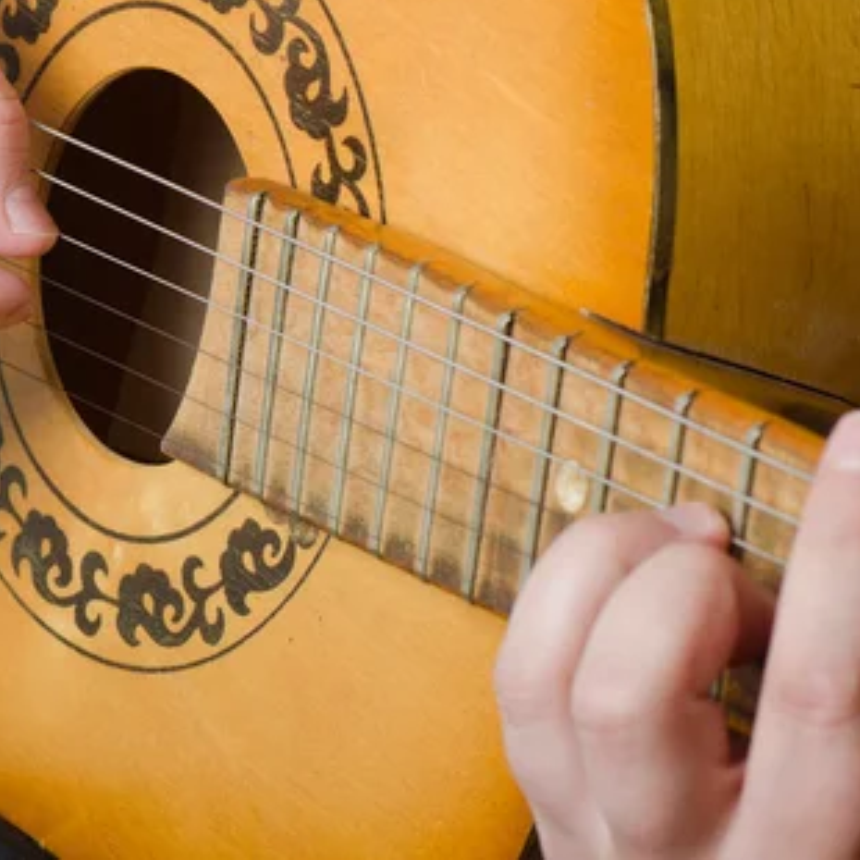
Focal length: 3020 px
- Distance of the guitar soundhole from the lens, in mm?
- about 653 mm
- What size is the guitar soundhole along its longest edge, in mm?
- about 83 mm
